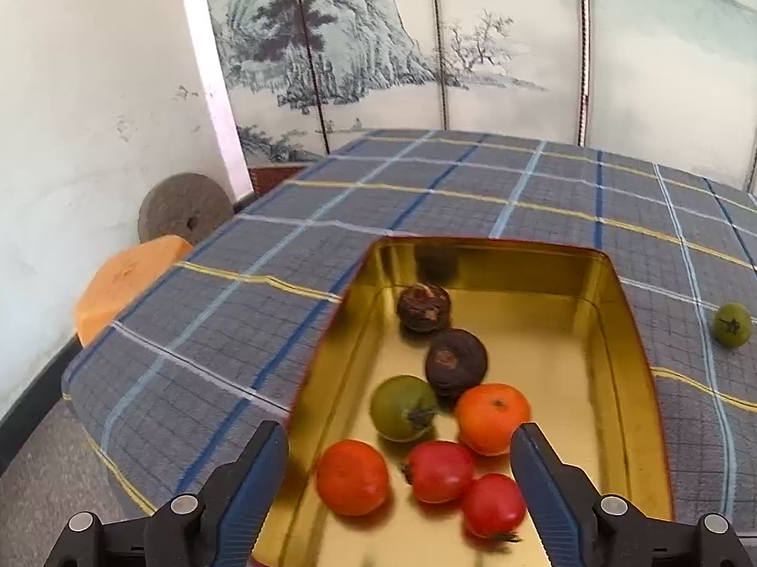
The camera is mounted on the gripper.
depth of the green fruit at (403,402) (inches) ... 7.7
gripper opening for the green fruit at (403,402) (inches) ... 1.3
depth reading for the orange stool at (129,272) (inches) ... 29.1
